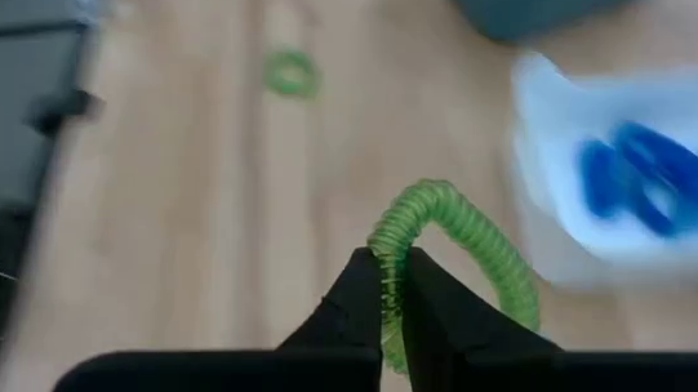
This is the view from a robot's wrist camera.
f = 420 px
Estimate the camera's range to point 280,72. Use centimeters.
I'd estimate 39.5 centimeters.

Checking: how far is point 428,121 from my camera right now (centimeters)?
It's roughly 35.5 centimeters from the lens.

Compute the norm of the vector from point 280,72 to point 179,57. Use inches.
Around 4.4 inches.

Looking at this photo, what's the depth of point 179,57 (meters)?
That's 0.418 meters.

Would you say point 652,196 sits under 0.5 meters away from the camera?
Yes

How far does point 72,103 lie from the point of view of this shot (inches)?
Somewhere near 15.3 inches.

